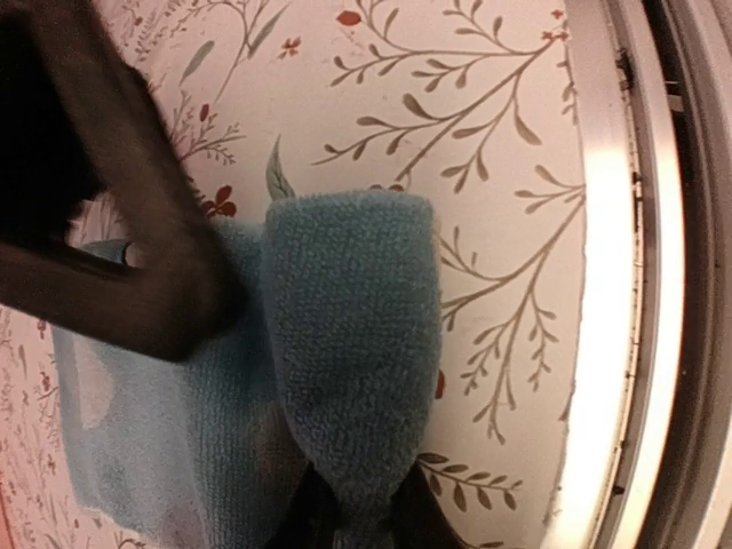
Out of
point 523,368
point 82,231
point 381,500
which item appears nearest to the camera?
point 381,500

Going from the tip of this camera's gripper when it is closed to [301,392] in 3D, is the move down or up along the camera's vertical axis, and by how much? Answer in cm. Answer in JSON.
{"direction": "up", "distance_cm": 2.8}

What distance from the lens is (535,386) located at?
0.294 feet

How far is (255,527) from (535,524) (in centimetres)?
7.8

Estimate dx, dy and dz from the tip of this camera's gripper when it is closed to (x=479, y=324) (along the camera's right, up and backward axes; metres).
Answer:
(0.030, 0.038, -0.003)

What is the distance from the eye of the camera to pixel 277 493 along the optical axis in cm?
9.3

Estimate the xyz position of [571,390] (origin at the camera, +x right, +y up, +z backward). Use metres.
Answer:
(0.053, -0.031, -0.086)

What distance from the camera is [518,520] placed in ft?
0.280

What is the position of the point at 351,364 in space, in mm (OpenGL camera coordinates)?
(-2, -18, -71)

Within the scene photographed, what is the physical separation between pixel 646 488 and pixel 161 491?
0.166 m

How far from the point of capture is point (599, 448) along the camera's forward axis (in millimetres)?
83

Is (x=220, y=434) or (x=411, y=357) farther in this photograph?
(x=220, y=434)

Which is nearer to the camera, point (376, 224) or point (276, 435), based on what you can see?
point (376, 224)

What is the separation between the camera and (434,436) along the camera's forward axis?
9.7 cm

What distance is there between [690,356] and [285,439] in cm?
11.5

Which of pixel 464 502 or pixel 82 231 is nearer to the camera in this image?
pixel 464 502

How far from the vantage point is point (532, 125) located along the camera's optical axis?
9.7 centimetres

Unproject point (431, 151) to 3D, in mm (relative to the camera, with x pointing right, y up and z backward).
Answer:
(20, 34, -107)

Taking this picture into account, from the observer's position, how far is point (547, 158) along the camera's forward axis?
0.310 ft

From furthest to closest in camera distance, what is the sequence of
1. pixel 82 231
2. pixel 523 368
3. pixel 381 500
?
pixel 82 231
pixel 523 368
pixel 381 500

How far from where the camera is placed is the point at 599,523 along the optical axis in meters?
0.081

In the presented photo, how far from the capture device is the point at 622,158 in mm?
89

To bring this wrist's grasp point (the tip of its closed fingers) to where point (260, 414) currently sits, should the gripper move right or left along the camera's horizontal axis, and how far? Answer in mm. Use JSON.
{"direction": "left", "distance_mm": 27}

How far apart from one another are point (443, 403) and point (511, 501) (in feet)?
0.114

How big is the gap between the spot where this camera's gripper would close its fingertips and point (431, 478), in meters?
0.020
